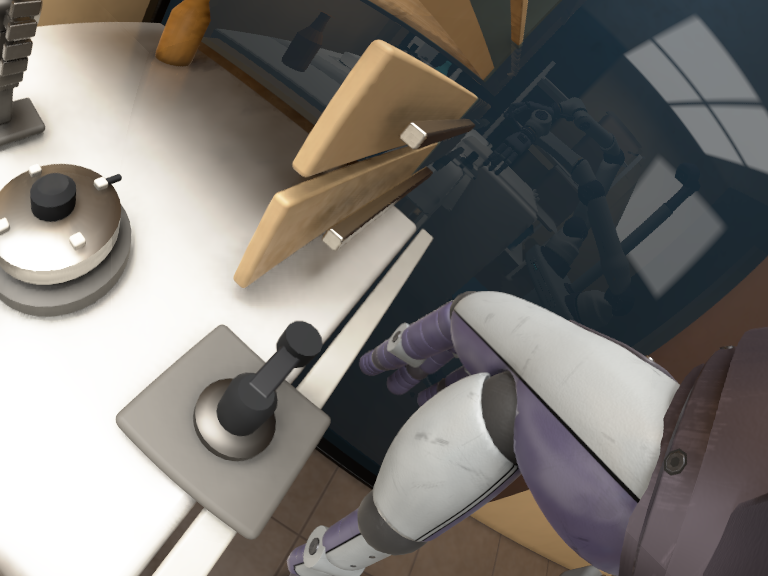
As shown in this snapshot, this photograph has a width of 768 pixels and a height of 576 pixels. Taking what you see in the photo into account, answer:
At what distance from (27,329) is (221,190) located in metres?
0.243

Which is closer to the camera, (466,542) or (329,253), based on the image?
(329,253)

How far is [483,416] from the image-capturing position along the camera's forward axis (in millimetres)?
76

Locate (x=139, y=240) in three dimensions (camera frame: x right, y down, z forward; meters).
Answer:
(-0.204, -0.040, 0.239)

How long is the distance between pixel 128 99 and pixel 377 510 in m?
0.513

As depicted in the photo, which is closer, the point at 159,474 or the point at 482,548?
the point at 159,474

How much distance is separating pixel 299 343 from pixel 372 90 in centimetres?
14.5

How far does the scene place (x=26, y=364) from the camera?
0.130m

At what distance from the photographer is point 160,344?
20.5 centimetres

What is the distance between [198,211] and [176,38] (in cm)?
38.8

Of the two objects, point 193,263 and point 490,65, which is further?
point 490,65

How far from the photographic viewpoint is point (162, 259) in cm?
24.4

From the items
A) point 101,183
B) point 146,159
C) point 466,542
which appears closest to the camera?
point 101,183

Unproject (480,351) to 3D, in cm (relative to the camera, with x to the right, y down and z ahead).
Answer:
(2.8, 1.8, 9.7)

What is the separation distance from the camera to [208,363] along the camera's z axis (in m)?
0.207

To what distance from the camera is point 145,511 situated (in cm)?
13.5

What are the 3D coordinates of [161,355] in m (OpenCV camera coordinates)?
(-0.152, 0.046, 0.201)

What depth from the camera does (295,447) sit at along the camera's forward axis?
0.683 ft

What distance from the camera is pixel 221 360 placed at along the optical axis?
8.45 inches

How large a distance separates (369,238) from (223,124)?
0.266 m

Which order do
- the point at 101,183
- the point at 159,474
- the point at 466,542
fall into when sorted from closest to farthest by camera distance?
1. the point at 159,474
2. the point at 101,183
3. the point at 466,542

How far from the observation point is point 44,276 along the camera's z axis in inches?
5.59
